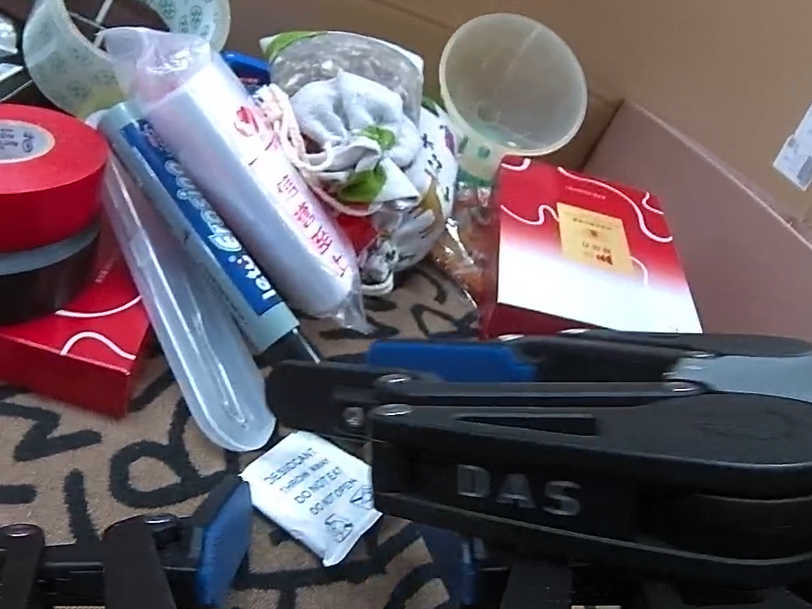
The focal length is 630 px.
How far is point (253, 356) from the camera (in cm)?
20.1
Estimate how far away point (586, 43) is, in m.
0.39
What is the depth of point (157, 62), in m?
0.17
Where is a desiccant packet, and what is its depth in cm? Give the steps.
Location: (307, 483)
Edge pixels: (268, 450), (365, 530)
Size in pixels = sqrt((365 - 268)^2 + (530 - 450)^2) = 126 px
True size: about 3.8 cm
Depth = focal length * true size / size in pixels = 630 * 3.8 / 126 = 19.0 cm
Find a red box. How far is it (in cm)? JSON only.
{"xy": [586, 253], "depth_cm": 28.5}
